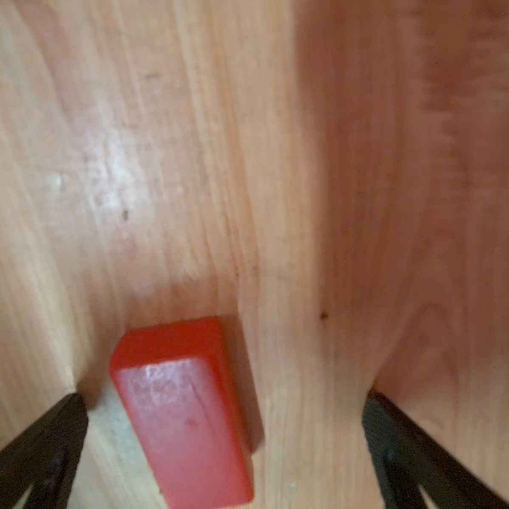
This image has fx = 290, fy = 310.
Is the red block near x=171, y=375 higher or lower than the gripper's aim point in the wrist camera, and by what distance? I need it in centimeters. Tell me briefly.
=> About 2.7 centimeters up.
How far do I shift left or right to line up with the red block near x=171, y=375? I need it in centimeters. Tell me briefly.
=> About 1.3 centimeters to the left.
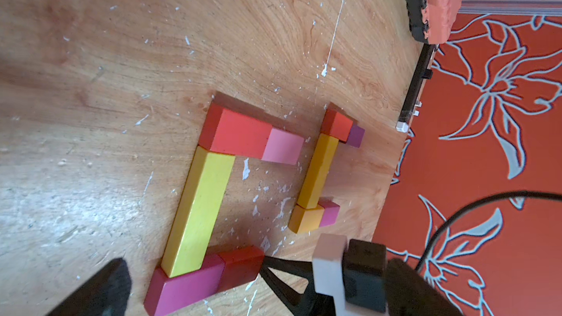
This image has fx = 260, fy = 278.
Is the pink block near x=174, y=293 higher or lower than the gripper's aim point in the wrist camera, and by what distance? I need it in centimeters. Tell me briefly.
=> About 10.2 centimeters down.
How far do I shift left or right to line up with the pink block near x=174, y=293? I need it in centimeters. Tell me briefly.
=> About 5.9 centimeters to the left.
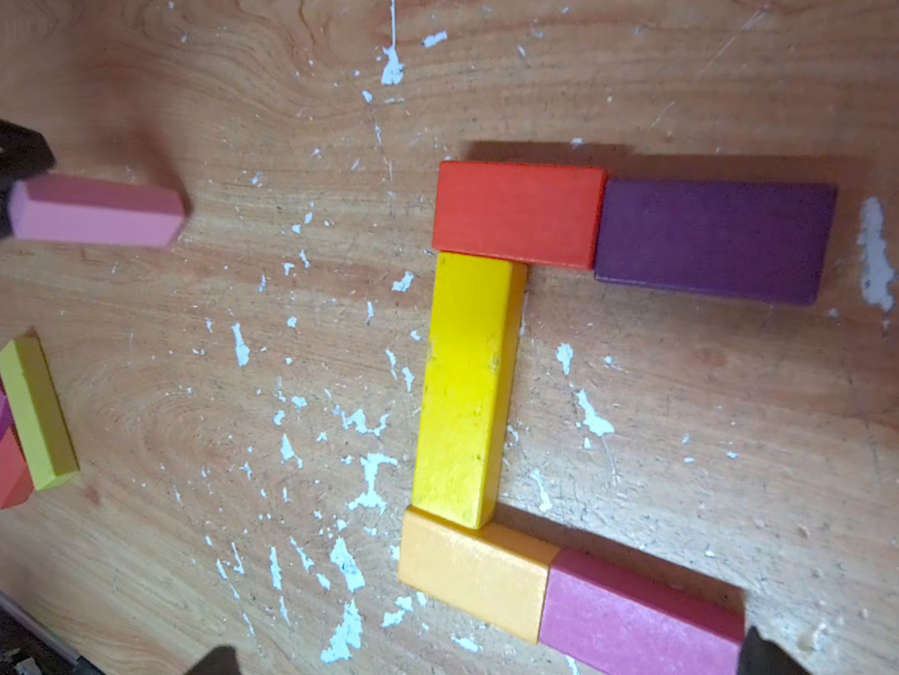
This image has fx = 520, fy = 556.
Is the red block near x=510, y=213 higher or lower than the gripper's aim point in the wrist camera, and by what distance? I need it in centimeters. Tell me briefly.
=> About 5.6 centimeters up.
How far do I shift left or right to line up with the red block near x=510, y=213? I need it in centimeters. Tell me briefly.
=> About 0.4 centimeters to the right.
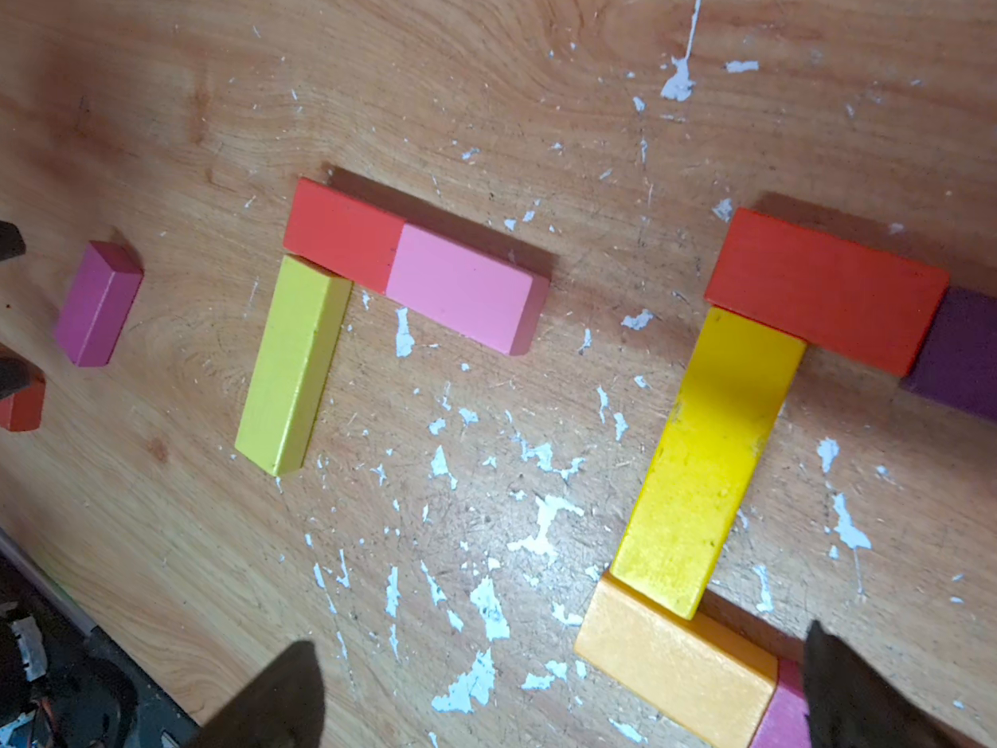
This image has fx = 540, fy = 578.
Is the red block near x=842, y=295 higher or lower than the gripper's aim point in the wrist camera, and by what distance? I need it in centimeters. Tell me briefly.
=> About 3.5 centimeters up.
How far do I shift left or right to line up with the red block near x=842, y=295? I need it in centimeters. Tell me briefly.
=> About 7.8 centimeters to the right.
